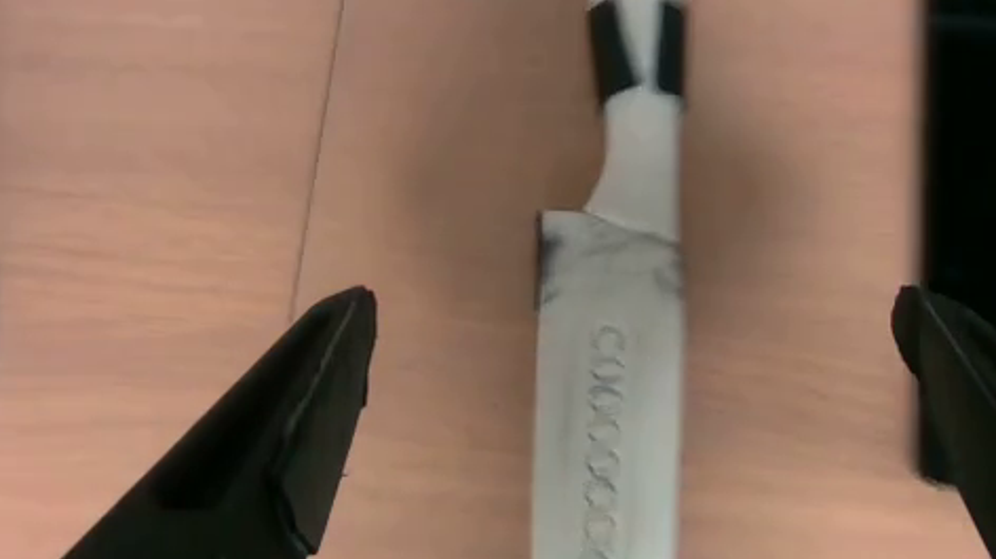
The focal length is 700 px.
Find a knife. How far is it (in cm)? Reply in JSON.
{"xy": [613, 283], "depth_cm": 21.1}
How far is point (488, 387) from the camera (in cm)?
22.9
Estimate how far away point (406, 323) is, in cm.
23.3
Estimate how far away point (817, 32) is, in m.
0.255
